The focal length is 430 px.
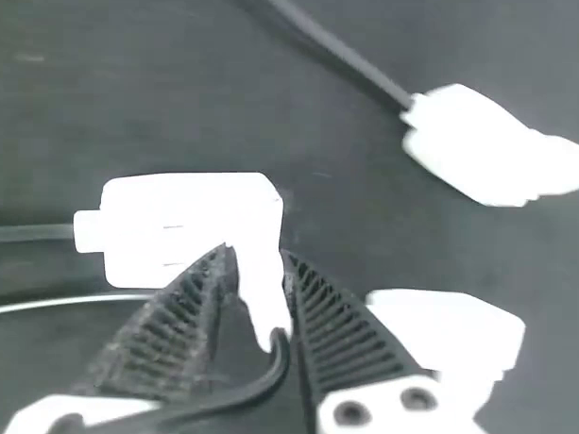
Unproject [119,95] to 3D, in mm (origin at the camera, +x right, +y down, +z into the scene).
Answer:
(-57, -41, 143)

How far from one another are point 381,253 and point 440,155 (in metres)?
0.048

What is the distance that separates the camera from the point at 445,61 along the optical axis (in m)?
0.177

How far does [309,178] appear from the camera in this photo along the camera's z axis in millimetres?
170

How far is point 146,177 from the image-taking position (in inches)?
5.80

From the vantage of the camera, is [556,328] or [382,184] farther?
[556,328]

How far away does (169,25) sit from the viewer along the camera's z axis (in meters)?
0.144

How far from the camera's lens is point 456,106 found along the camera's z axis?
0.176 metres

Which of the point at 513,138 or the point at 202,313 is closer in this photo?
the point at 202,313

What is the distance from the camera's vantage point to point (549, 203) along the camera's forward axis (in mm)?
212

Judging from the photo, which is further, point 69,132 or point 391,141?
point 391,141

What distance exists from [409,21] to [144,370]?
0.512 ft

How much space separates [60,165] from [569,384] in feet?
0.897

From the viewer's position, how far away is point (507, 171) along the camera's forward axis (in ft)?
0.608

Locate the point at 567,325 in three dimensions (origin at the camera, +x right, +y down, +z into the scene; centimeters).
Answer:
(14.8, 5.8, 23.2)

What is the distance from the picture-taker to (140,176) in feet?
0.491

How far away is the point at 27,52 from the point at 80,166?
38 millimetres
